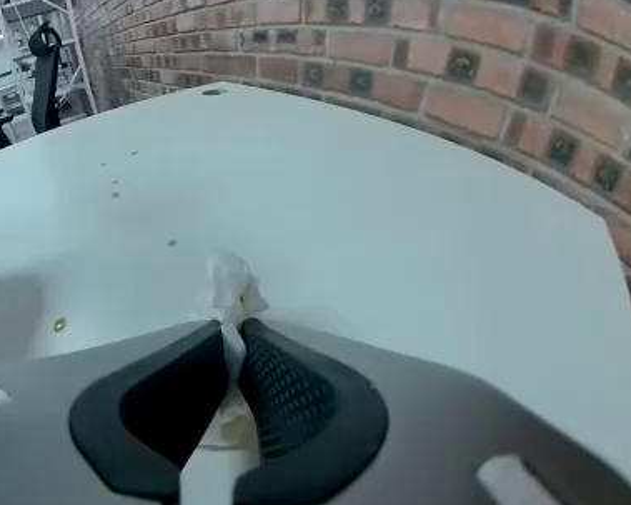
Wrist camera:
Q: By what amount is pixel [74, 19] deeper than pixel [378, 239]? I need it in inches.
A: roughly 24.2 inches
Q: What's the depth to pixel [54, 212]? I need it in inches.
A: roughly 5.6 inches
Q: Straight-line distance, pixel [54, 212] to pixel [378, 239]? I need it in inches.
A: roughly 11.0 inches
